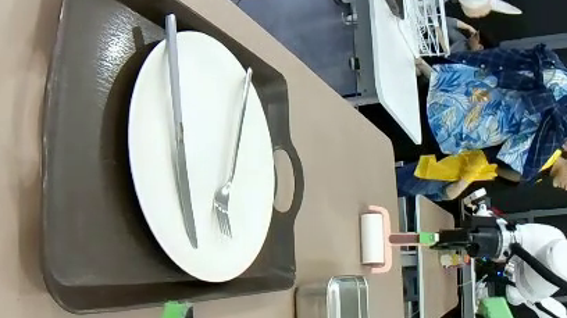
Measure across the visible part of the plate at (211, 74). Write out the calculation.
Real size ≈ 24.8 cm
Edges: (189, 33), (212, 280)
Size in pixels = √((212 − 189)² + (280 − 33)²) = 248 px
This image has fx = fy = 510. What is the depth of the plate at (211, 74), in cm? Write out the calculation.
Depth = focal length × real size / size in pixels = 510 × 24.8 / 248 = 51.0 cm
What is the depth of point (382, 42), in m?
1.434
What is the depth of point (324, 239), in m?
0.815
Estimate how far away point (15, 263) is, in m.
0.295
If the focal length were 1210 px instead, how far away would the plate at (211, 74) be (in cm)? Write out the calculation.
Depth = focal length × real size / size in pixels = 1210 × 24.8 / 248 = 121.0 cm
